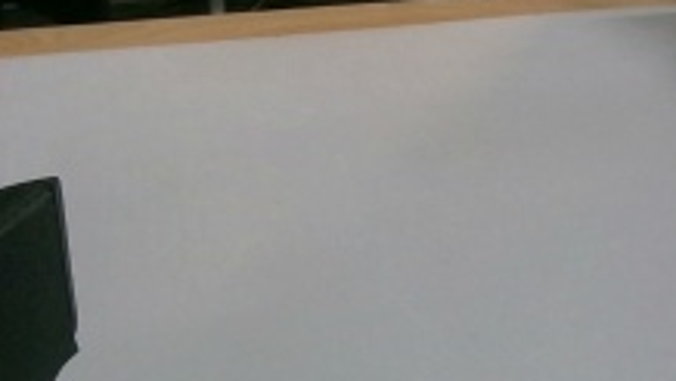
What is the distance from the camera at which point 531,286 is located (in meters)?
0.262

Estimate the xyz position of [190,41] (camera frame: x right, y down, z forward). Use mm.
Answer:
(-103, -105, 472)

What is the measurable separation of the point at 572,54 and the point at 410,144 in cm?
16.9

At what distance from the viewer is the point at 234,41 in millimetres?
441

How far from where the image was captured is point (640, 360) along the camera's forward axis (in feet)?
0.767

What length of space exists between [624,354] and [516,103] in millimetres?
183

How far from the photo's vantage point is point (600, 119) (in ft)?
1.230

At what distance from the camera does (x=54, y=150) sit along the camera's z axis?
1.072 feet

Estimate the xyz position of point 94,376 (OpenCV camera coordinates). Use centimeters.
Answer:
(-7.9, 6.0, 21.9)

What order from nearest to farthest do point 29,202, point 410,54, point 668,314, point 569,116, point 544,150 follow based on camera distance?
point 29,202 → point 668,314 → point 544,150 → point 569,116 → point 410,54

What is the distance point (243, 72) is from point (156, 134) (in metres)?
0.082

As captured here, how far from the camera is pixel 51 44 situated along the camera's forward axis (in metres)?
0.466

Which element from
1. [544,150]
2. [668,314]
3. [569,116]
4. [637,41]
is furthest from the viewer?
[637,41]

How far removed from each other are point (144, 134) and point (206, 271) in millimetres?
110

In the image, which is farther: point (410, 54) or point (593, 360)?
point (410, 54)

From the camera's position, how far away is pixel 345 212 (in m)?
0.295

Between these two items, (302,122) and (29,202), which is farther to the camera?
(302,122)

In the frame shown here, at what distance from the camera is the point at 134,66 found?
403mm

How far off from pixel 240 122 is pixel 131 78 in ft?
0.272

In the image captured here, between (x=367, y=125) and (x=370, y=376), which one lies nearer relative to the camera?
(x=370, y=376)

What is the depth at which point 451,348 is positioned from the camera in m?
0.235

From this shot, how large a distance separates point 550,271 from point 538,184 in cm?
6.2

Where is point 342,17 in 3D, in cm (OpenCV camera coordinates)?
(0.4, -13.5, 52.0)
